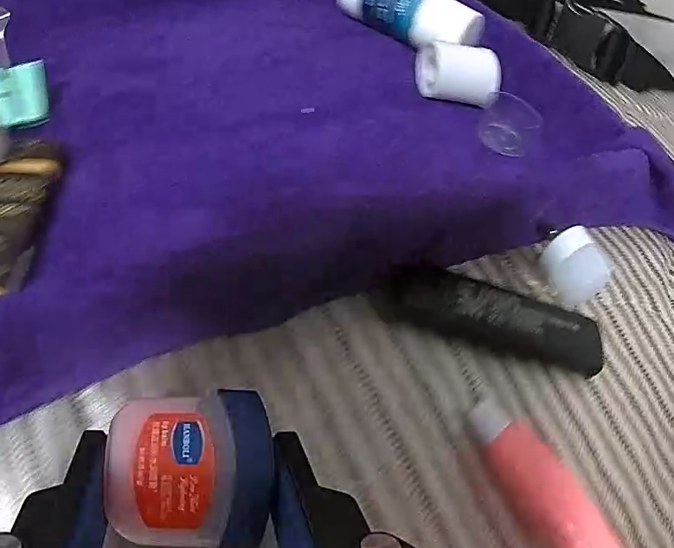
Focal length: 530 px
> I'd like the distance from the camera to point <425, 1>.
It's 25.4 centimetres away.
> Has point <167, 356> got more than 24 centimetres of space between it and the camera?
no
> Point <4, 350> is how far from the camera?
Its depth is about 10.5 centimetres.
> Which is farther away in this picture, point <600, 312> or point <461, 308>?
I'd go with point <600, 312>.
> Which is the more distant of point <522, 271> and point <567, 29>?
Point <567, 29> is the farther one.
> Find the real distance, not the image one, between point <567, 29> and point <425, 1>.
I get 15.0 centimetres.
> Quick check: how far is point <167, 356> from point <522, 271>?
Straight line: 13.2 centimetres.
